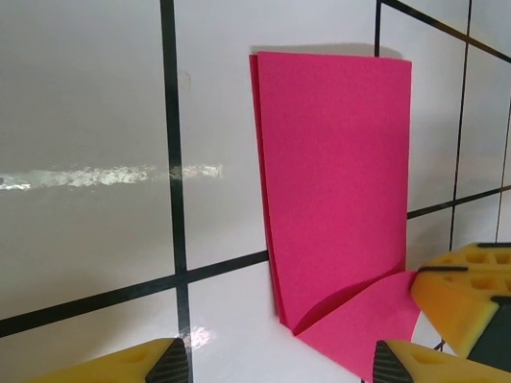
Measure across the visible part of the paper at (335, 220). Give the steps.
Actual span ~ 13.1 cm
Edges: (330, 55), (340, 362)
Apparent span = sqrt((340 - 330)**2 + (362 - 55)**2) = 307 px
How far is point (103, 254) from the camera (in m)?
0.095
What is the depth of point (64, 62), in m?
0.083
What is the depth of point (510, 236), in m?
0.353
